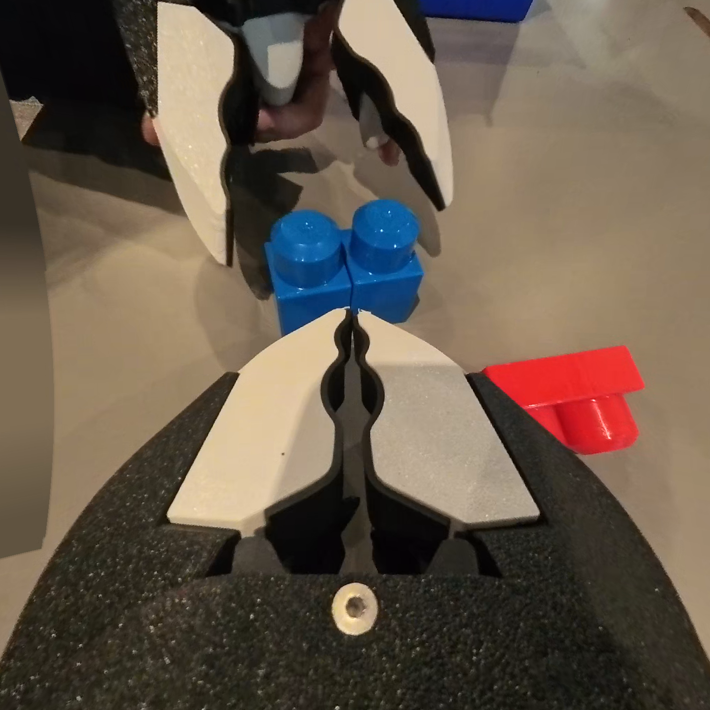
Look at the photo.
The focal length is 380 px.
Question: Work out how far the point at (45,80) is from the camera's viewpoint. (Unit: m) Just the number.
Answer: 0.233

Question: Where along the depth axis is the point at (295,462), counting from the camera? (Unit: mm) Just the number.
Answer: 73

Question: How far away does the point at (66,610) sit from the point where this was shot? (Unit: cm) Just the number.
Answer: 5.3

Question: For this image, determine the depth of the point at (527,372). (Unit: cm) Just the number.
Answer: 15.1

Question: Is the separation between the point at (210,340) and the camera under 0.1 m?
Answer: No.

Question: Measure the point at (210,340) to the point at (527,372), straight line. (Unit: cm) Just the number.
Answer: 14.1

